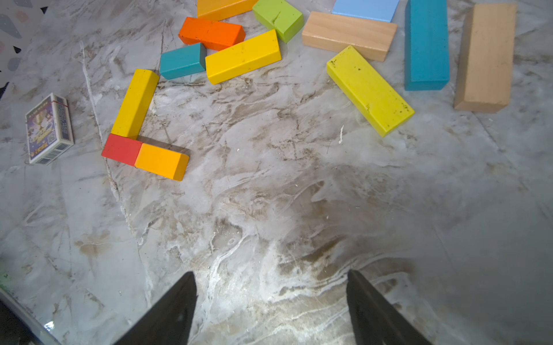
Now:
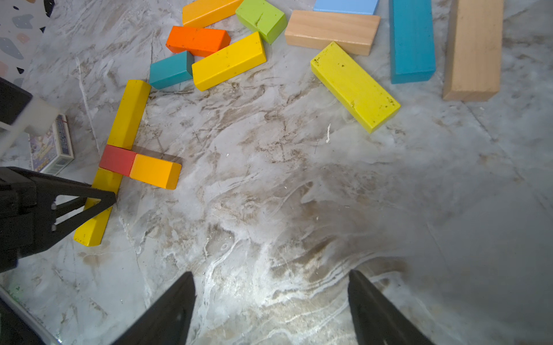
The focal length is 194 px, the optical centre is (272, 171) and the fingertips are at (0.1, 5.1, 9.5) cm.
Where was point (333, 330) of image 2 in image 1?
[340, 328]
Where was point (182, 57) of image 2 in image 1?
[195, 48]
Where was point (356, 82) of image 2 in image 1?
[371, 86]
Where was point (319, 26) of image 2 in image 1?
[337, 29]
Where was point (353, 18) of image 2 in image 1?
[371, 24]
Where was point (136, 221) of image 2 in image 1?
[139, 212]
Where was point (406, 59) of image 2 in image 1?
[421, 67]
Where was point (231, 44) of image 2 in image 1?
[246, 40]
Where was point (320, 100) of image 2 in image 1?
[334, 102]
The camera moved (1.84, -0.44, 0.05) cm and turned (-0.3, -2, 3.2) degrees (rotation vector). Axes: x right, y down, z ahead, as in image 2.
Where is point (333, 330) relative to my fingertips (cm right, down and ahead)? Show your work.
Match in image 1: (340, 328)
Lens distortion: small
With the camera's turn undone = (340, 328) rotated by (0.3, 2, -3.2) degrees = (356, 324)
Parallax in x = 356 − 333 = 23 px
Pixels from centre = 356 − 272 = 84 px
Depth = (focal length × move right − pixels from centre × move ahead) ÷ parallax = (194 × 1.84 − 84 × 0.05) ÷ 23 = (356.96 − 4.2) ÷ 23 = 352.76 ÷ 23 = 15.3 cm
Right of the camera ≈ 4.9 cm
Down from the camera ≈ 11.7 cm
Offset = (right, down, depth) − fingertips = (4.9, 11.7, 15.3) − (0.1, 5.1, 9.5) = (4.8, 6.6, 5.8) cm
Between the fingers? no
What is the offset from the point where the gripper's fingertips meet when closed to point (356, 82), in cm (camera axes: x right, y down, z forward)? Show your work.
Match in image 1: (371, 86)
Lens distortion: small
With the camera's turn undone = (371, 86) rotated by (0.3, 2, -3.2) degrees = (375, 78)
Parallax in x = 375 − 356 = 19 px
Pixels from centre = 375 − 272 = 103 px
Depth = (focal length × move right − pixels from centre × move ahead) ÷ parallax = (194 × 1.84 − 103 × 0.05) ÷ 19 = (356.96 − 5.15) ÷ 19 = 351.81 ÷ 19 = 18.5 cm
Right of the camera ≈ 8.0 cm
Down from the camera ≈ -8.0 cm
Offset = (right, down, depth) − fingertips = (8.0, -8.0, 18.5) − (0.1, 5.1, 9.5) = (7.9, -13.1, 9.0) cm
Between the fingers? no
